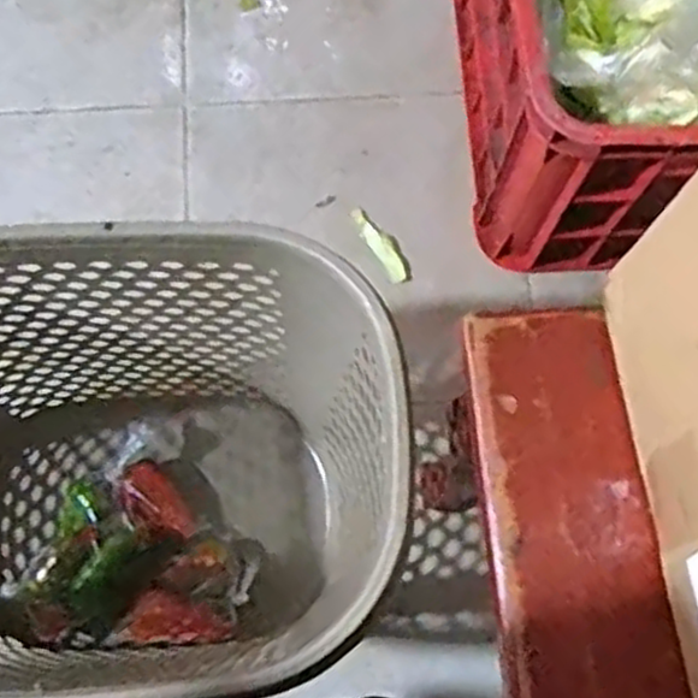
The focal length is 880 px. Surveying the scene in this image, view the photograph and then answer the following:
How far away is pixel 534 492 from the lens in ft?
1.792

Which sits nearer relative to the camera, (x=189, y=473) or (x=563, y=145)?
(x=563, y=145)

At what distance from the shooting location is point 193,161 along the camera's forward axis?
1082 mm

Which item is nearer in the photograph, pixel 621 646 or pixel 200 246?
pixel 621 646

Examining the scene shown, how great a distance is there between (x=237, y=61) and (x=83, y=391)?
47.0cm

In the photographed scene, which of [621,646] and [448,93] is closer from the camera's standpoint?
[621,646]

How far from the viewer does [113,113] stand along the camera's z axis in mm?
1076

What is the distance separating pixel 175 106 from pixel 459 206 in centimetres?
37.4

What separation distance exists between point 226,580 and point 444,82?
0.645 meters

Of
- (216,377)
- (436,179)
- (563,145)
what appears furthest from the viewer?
(436,179)

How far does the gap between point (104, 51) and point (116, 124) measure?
0.101 metres

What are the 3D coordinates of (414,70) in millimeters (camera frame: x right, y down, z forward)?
(82, -347, 1095)

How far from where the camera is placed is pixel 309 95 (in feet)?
3.604

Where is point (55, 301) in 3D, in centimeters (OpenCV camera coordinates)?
(-23.5, -3.8, 70.7)

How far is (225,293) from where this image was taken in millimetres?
694

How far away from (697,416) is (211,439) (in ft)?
2.027

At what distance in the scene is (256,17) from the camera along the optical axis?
3.675 ft

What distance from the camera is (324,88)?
3.607ft

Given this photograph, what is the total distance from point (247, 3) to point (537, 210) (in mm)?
470

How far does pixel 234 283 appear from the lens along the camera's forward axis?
67.6cm

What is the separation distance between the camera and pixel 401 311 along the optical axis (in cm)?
101.3

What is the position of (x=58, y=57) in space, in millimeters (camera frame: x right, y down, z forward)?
(-361, -363, 1089)

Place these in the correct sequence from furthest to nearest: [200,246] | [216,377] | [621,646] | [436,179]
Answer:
[436,179], [216,377], [200,246], [621,646]
